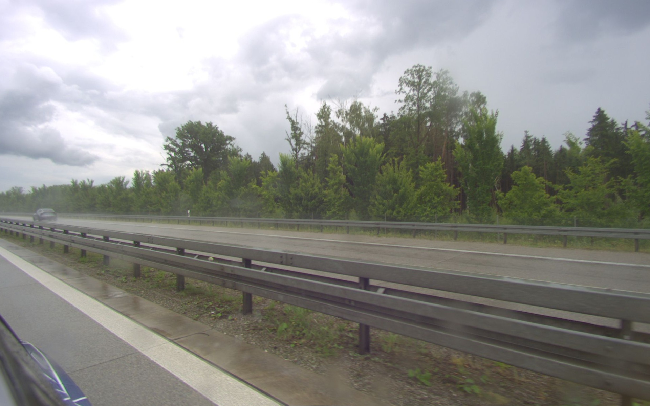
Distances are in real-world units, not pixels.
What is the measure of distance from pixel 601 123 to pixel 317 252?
7262 centimetres

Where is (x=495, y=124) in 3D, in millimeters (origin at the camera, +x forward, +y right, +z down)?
(16811, 8746, -3745)

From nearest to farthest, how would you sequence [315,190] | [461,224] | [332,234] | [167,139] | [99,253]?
[99,253], [461,224], [332,234], [315,190], [167,139]

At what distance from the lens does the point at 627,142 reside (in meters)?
14.0

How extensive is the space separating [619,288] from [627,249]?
12488 mm

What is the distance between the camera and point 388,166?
67.0ft

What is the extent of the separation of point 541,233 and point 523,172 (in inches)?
187

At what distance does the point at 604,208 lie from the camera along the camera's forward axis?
14528 mm

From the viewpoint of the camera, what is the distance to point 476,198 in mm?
18078

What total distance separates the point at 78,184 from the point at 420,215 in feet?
231

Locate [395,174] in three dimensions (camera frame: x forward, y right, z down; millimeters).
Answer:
(20511, 4607, -1599)

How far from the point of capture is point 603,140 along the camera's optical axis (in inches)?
2404

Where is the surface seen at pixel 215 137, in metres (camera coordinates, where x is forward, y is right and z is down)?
(73.76, -22.87, -13.56)

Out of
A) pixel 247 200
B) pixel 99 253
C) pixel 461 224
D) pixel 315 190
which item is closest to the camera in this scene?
pixel 99 253

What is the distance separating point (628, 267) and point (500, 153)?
35.0ft

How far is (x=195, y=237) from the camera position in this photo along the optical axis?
60.6ft

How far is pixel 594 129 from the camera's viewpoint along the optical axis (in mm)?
62063

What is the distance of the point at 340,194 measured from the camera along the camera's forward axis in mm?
23973

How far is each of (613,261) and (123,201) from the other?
5432 cm

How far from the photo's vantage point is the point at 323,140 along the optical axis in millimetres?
55887

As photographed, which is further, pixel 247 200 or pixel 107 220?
pixel 107 220

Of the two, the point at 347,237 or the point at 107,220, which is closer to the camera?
the point at 347,237
